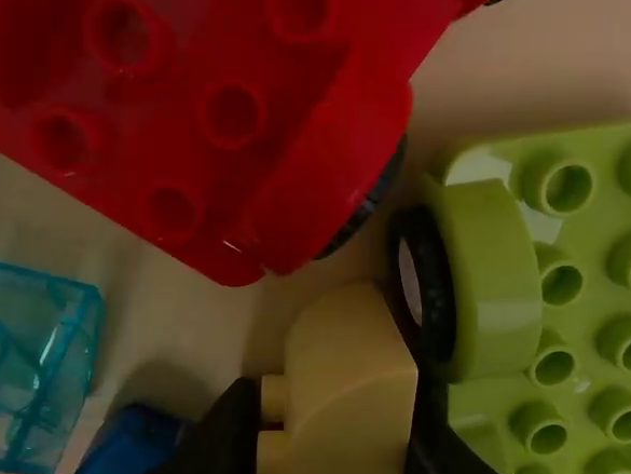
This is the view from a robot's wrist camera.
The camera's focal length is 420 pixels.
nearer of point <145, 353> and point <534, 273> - point <534, 273>
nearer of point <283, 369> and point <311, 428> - point <311, 428>
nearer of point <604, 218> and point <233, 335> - point <604, 218>
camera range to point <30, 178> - 8.1 centimetres
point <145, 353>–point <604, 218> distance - 9.4 centimetres
